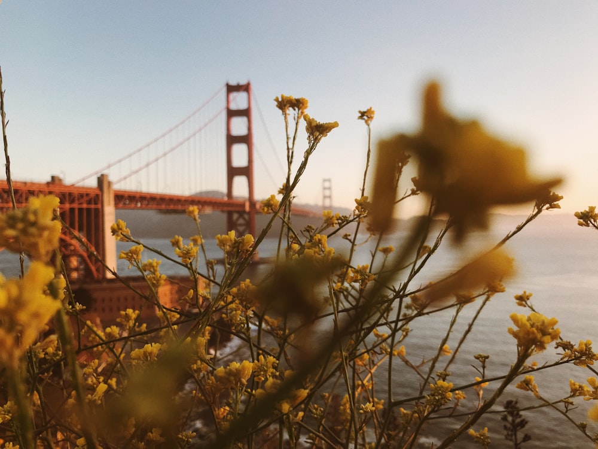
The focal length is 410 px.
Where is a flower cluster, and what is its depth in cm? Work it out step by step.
Pixel: (533, 331)
Edge pixels: (508, 330), (560, 333)
Apparent size = √((560 − 508)² + (333 − 330)²) = 52 px
Actual size ≈ 2.2 cm
Depth = focal length × actual size ÷ apparent size = 410 × 2.2 ÷ 52 = 17.3 cm
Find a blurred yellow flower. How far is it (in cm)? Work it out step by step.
Pixel: (466, 165)
Edge pixels: (419, 131), (518, 203)
Apparent size = √((518 − 419)² + (203 − 131)²) = 122 px
Actual size ≈ 2.3 cm
Depth = focal length × actual size ÷ apparent size = 410 × 2.3 ÷ 122 = 7.7 cm
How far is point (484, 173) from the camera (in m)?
0.076
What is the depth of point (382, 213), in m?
0.086
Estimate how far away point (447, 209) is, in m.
0.079
